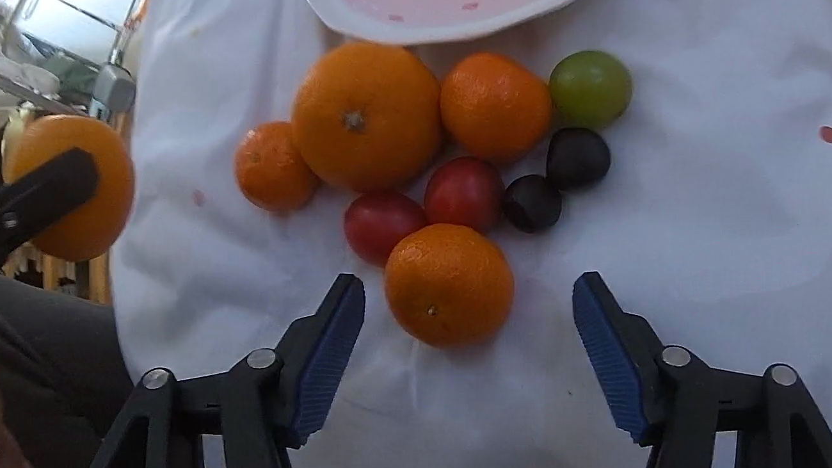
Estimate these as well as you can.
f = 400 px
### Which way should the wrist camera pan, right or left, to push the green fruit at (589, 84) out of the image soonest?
Left.

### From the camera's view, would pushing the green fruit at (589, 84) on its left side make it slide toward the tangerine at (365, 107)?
No.

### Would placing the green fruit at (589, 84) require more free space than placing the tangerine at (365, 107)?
No.

